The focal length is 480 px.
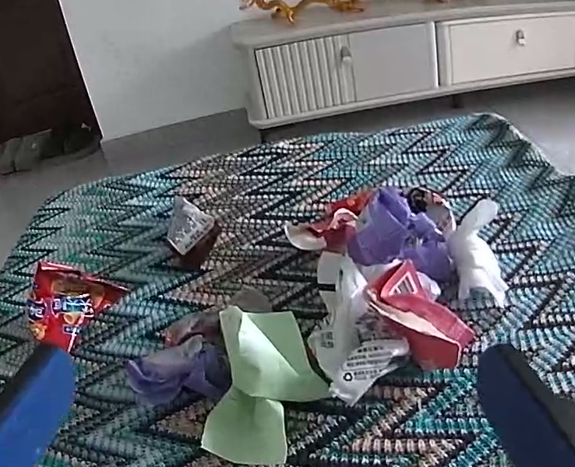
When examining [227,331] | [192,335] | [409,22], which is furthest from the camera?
[409,22]

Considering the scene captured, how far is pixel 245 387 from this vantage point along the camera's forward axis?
0.812ft

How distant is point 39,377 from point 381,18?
4.838 feet

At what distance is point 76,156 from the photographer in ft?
6.099

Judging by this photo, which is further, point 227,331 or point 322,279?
point 322,279

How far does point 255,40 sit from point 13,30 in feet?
4.806

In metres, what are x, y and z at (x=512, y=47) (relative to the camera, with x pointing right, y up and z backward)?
(0.779, 0.630, -1.430)

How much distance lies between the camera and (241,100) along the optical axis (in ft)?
5.602

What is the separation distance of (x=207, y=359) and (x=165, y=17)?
1.525 metres

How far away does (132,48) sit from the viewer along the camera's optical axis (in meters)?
1.564

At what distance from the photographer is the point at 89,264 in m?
0.429

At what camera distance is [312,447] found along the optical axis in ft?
0.823

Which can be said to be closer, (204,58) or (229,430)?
(229,430)

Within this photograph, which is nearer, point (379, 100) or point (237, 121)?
point (379, 100)

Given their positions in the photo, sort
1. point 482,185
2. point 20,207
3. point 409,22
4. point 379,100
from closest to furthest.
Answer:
point 482,185
point 409,22
point 379,100
point 20,207

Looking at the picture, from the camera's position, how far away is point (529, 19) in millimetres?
1376

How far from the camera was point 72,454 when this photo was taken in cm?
26.3

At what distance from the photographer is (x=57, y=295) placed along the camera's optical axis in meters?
0.342

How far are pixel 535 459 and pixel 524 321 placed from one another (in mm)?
245

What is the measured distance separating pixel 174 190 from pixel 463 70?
4.255ft

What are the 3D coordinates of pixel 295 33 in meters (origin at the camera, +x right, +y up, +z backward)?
(0.026, 0.594, -1.343)

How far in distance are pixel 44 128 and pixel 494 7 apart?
2.144 metres

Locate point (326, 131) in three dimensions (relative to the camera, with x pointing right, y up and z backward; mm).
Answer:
(133, 343, -1584)
